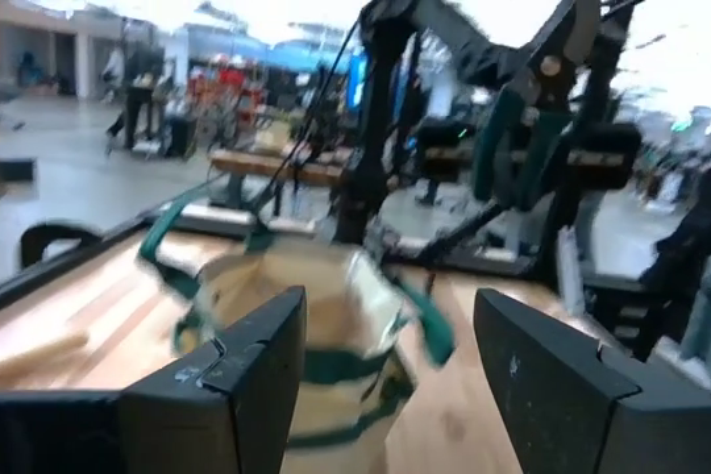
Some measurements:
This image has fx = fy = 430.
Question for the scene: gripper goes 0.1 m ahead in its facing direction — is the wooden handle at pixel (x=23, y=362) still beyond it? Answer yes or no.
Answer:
yes
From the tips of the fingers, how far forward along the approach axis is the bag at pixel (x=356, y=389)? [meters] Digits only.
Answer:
0.088
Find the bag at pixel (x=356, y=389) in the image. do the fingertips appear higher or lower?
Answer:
higher
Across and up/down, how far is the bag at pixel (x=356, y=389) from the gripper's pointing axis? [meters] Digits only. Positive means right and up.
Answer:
-0.010, -0.095
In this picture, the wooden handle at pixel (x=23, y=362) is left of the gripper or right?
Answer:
left
